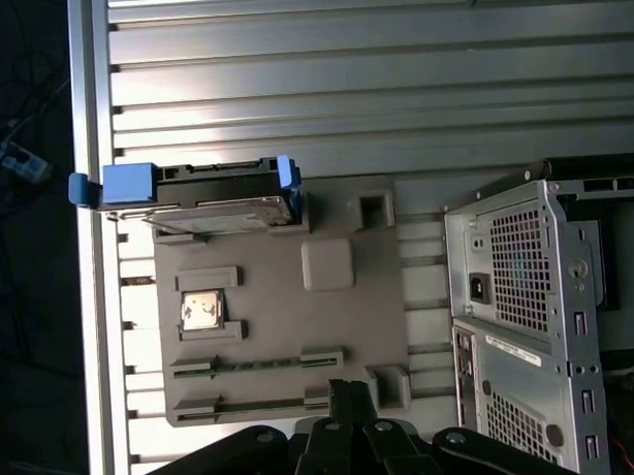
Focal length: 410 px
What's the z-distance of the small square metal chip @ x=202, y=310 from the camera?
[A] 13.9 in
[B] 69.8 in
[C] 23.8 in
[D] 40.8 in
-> [A]
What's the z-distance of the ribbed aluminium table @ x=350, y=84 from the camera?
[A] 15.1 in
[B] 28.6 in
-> [A]
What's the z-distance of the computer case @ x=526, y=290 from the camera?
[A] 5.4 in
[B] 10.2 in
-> [B]
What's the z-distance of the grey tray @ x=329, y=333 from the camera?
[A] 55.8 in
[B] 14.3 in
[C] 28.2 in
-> [B]
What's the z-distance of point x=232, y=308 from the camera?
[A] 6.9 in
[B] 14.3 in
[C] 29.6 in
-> [B]
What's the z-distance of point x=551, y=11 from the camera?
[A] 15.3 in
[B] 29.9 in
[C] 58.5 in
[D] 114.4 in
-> [A]
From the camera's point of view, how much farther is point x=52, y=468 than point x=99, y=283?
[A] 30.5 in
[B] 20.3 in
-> [A]
